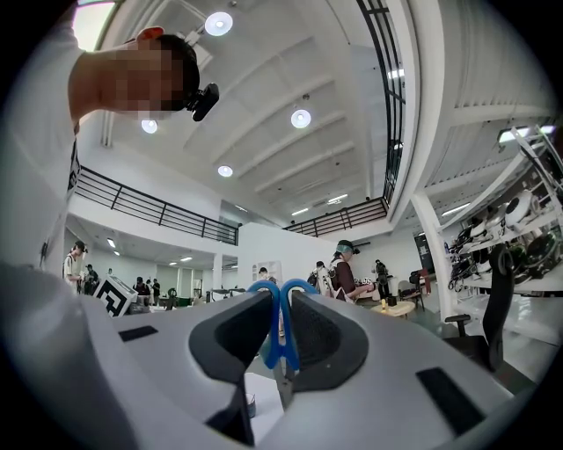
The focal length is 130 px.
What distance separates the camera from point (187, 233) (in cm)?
381.0

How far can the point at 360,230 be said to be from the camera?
172.71 inches

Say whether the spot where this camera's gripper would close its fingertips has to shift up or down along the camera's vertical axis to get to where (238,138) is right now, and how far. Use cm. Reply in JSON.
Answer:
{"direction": "up", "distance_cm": 341.9}

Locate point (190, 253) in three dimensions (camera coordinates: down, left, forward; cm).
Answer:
(108.2, 369.7, 464.6)

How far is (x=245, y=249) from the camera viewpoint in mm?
4901

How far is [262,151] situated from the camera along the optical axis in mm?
5158

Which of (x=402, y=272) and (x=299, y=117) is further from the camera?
(x=402, y=272)

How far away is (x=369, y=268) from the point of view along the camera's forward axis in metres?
4.63

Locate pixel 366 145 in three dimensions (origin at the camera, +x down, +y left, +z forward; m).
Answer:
(-2.847, -2.923, 3.782)

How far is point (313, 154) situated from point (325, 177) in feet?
5.53

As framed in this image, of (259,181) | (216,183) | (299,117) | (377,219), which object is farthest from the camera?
(259,181)

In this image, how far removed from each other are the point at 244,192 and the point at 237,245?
9.746 feet

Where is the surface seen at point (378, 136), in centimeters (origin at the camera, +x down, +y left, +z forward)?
(-383.8, -408.0, 429.0)

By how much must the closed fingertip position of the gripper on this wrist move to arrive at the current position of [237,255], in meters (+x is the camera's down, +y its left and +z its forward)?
(1.101, 1.791, 4.999)

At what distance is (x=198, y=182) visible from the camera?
4806mm

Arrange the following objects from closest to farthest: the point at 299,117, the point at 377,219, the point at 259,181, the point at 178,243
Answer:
the point at 299,117 → the point at 178,243 → the point at 377,219 → the point at 259,181

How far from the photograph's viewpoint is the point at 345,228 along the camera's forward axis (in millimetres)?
4787

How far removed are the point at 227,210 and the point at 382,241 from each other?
7.70m

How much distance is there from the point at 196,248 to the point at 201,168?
3.48m

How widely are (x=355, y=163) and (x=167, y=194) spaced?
8162 mm

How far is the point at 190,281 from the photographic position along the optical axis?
25.131ft

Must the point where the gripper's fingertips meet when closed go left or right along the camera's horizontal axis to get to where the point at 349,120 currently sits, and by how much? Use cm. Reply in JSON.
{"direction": "right", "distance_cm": 250.8}

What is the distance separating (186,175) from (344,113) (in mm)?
6449

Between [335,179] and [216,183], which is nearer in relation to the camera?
[216,183]

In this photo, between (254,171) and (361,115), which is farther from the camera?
(254,171)

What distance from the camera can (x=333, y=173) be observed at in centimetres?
644.0

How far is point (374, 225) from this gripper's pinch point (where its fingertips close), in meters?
5.18
